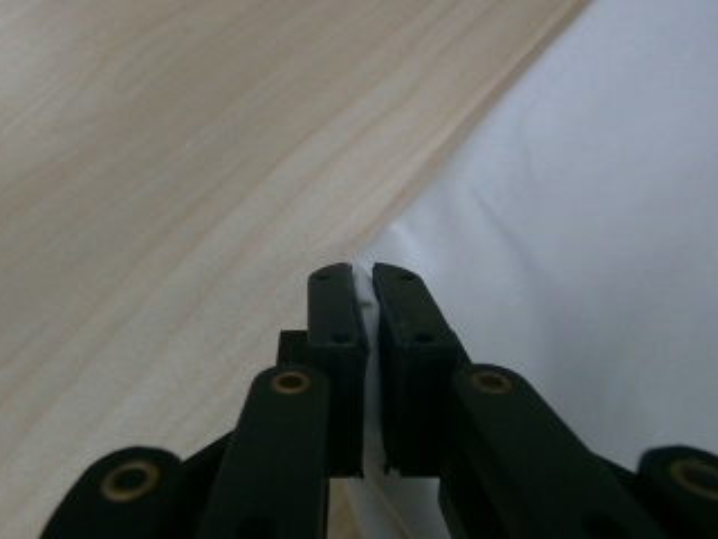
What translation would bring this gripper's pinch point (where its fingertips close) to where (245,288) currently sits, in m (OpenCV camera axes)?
(-0.037, -0.002, 0.039)

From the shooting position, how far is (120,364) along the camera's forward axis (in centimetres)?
14.2

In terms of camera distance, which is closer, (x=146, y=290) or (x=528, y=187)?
(x=146, y=290)

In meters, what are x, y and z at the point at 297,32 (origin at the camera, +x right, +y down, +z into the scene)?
(-0.024, -0.090, 0.183)

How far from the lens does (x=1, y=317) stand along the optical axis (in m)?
0.142

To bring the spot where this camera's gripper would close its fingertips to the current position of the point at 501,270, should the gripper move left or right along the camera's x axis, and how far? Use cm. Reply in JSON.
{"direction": "right", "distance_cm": 4.4}

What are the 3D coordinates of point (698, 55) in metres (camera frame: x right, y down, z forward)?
(0.128, -0.081, 0.193)

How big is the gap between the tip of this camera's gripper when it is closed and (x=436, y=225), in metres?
0.059

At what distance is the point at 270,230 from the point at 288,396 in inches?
3.82

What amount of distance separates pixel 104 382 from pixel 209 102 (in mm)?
101

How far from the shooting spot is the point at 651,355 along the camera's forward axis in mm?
151

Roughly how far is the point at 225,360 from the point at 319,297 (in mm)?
65

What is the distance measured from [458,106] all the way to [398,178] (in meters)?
0.037

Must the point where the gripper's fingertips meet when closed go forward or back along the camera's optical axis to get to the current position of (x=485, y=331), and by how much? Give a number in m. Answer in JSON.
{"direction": "forward", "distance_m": 0.037}

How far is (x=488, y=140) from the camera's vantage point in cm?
17.3

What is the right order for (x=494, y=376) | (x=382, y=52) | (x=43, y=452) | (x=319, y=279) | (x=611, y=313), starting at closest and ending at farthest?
1. (x=494, y=376)
2. (x=319, y=279)
3. (x=43, y=452)
4. (x=611, y=313)
5. (x=382, y=52)

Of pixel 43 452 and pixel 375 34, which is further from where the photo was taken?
pixel 375 34

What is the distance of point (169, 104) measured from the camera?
0.169 meters

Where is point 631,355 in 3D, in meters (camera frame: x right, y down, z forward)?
(0.081, 0.026, 0.151)

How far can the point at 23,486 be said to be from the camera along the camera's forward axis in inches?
5.11

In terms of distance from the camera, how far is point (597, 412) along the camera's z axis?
14.4 centimetres

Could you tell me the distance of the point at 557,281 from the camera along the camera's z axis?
15.8 cm

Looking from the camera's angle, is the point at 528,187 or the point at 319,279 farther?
the point at 528,187

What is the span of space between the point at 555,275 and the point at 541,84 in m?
0.074

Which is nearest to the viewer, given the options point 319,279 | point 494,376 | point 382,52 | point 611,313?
point 494,376

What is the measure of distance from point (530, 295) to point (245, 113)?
0.114 metres

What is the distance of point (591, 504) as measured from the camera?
0.167ft
